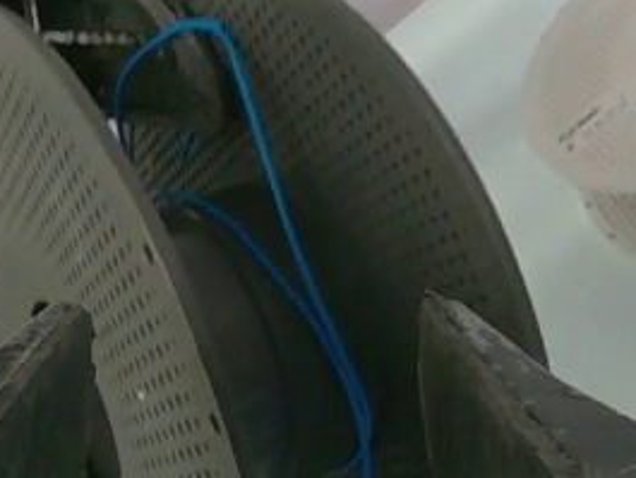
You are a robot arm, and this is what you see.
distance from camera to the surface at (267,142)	25.3cm
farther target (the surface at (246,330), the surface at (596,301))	the surface at (596,301)
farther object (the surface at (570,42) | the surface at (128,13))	the surface at (570,42)
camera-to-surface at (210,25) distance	25.9cm
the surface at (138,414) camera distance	20.1cm
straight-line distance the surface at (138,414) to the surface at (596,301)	37.6cm
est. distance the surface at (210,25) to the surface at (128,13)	4.2cm
